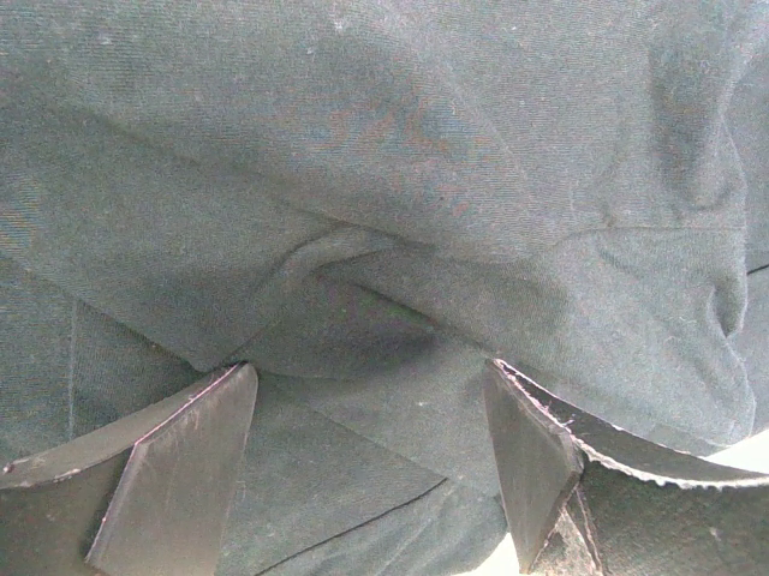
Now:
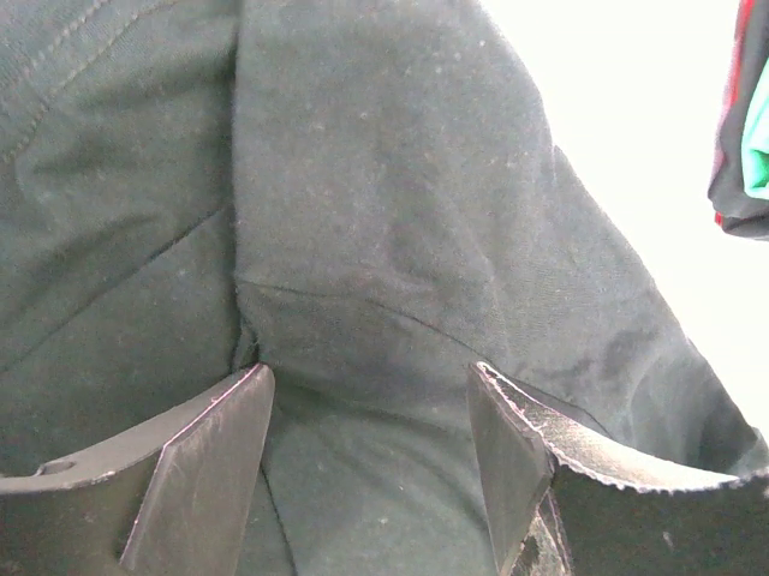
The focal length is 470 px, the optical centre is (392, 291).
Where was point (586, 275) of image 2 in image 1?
out of view
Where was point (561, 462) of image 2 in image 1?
on the gripper
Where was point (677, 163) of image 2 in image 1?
out of view
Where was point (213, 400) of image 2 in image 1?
on the gripper
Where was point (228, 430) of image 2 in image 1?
on the gripper
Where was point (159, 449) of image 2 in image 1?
on the gripper
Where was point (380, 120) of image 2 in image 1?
out of view
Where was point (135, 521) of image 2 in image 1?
on the gripper
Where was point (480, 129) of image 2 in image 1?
out of view
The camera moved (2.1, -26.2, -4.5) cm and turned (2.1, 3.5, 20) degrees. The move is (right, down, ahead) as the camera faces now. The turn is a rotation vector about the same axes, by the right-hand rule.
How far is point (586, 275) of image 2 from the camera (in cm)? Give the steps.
Same point in image 1: out of view, so can't triangulate
Estimated depth: about 22.5 cm
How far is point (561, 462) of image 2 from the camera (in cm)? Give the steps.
Same point in image 1: it moves with the camera, so can't triangulate
Estimated depth: about 7.1 cm
